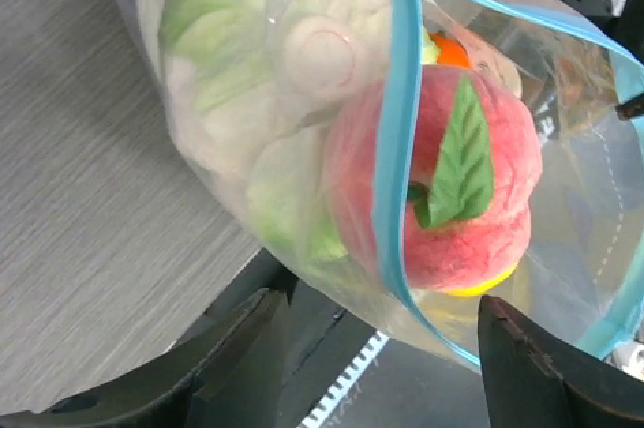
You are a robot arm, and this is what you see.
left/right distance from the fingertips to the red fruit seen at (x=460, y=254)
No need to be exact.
Looks like 2 centimeters to the right.
